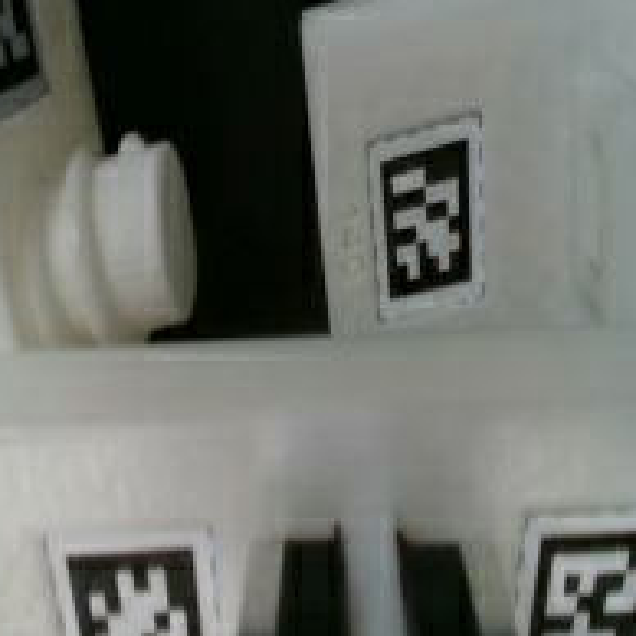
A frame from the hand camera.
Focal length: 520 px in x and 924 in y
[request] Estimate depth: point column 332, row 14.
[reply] ~11.3 cm
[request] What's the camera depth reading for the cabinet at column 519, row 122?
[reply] ~11.5 cm
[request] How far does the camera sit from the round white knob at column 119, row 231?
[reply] ~9.2 cm
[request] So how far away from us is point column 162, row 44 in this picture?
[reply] ~12.3 cm
